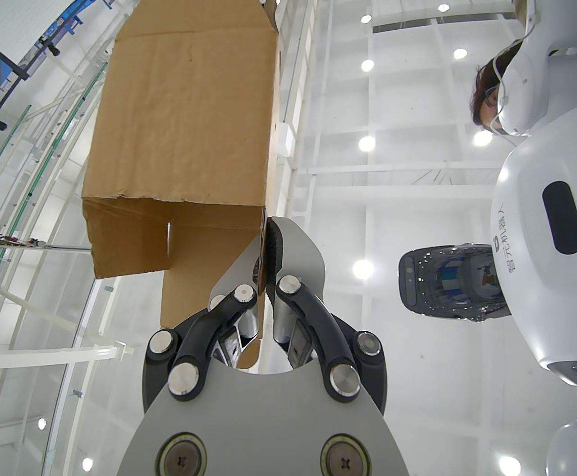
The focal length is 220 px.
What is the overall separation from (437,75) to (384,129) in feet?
4.23

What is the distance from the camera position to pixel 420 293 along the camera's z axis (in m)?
0.46

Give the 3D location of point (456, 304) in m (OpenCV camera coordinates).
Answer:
(0.362, 0.142, 0.397)

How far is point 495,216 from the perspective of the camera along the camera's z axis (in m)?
0.24

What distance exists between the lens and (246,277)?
0.309 feet

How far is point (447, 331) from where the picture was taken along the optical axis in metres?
2.90

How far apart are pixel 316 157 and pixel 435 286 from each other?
3.90 m

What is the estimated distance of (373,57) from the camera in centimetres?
383.9

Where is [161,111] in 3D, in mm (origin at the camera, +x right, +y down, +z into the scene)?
(-54, -58, 102)

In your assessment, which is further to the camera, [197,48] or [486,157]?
[486,157]

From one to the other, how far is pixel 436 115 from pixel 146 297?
18.849 feet

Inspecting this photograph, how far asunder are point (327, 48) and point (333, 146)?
215.8cm

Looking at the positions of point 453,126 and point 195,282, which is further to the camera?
point 453,126

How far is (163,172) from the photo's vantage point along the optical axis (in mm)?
98

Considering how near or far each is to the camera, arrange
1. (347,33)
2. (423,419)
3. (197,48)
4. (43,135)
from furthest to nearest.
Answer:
(347,33) > (43,135) > (423,419) > (197,48)

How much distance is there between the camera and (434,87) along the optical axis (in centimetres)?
337.3

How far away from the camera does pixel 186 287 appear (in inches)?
7.38

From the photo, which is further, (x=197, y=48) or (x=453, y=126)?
(x=453, y=126)

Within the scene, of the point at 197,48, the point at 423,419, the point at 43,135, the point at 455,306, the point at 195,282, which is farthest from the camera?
the point at 43,135

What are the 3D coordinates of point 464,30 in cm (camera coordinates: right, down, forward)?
(334.1, -349.5, 316.7)

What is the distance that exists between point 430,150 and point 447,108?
78.8cm

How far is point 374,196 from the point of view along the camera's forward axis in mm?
3500

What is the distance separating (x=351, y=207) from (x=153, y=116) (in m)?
3.93
